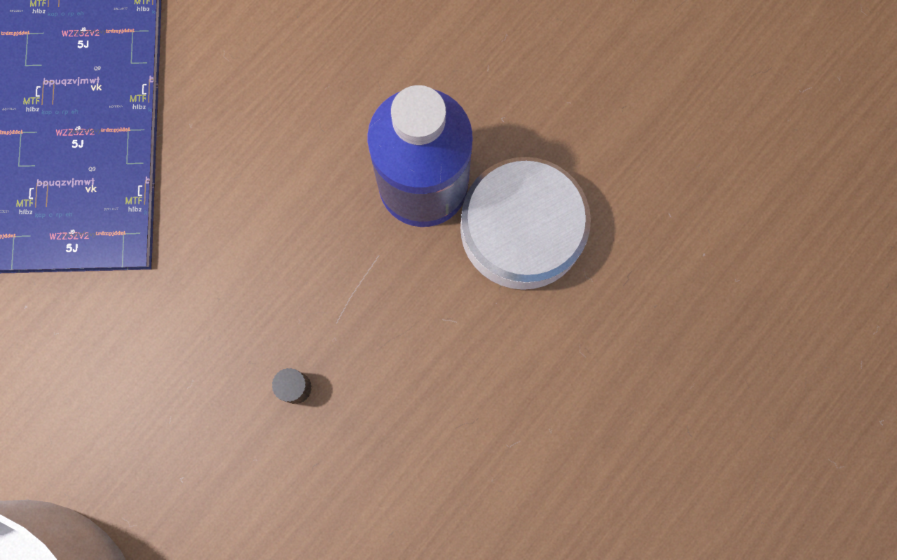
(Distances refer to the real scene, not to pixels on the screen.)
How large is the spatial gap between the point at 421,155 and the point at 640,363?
0.700 ft

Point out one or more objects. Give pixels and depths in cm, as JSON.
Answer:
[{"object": "can", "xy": [524, 222], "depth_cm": 57.9}, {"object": "cap", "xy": [291, 386], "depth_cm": 56.5}]

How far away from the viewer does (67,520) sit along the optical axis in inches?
21.43

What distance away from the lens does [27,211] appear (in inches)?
23.72

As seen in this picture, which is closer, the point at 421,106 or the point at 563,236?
the point at 421,106

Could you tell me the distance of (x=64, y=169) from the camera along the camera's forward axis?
1.996 ft

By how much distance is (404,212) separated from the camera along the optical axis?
585 millimetres

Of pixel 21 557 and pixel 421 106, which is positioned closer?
pixel 421 106

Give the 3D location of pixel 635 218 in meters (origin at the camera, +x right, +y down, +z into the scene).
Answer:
(0.130, -0.043, 0.616)

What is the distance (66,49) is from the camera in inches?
24.61

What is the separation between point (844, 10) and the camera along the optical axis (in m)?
0.647

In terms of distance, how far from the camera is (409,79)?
635 millimetres

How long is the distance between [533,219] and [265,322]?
0.193m

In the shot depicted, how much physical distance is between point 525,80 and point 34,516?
1.392 ft

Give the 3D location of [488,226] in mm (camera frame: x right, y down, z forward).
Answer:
(26, -35, 578)

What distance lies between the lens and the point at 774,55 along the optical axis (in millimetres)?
640

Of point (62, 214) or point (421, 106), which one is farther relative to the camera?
point (62, 214)

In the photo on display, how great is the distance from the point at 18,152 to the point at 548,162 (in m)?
0.362
